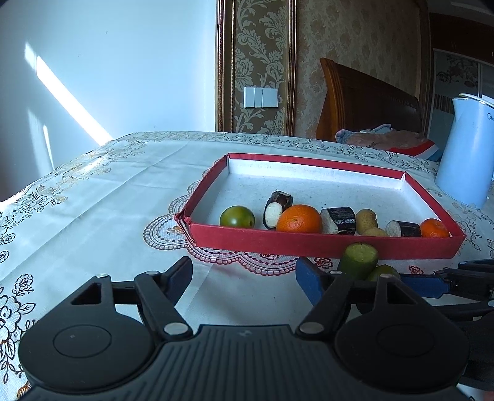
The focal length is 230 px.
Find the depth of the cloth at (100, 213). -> Around 26.5 cm.
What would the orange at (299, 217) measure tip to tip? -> Somewhere around 3.9 cm.
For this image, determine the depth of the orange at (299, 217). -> Somewhere near 20.1 cm.
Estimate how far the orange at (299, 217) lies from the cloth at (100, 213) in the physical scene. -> They're about 24.9 cm apart.
